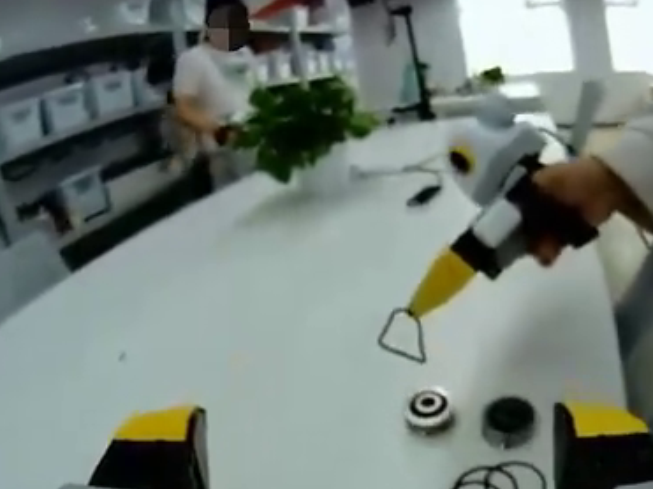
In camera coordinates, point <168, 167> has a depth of 2.56 m.
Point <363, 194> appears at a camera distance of 0.89 m.
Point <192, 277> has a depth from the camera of 0.67 m.
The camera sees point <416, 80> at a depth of 2.03 m.
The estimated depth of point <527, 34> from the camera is 3.86 m.
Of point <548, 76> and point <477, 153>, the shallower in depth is point <477, 153>.
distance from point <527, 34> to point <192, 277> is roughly 5.15 m
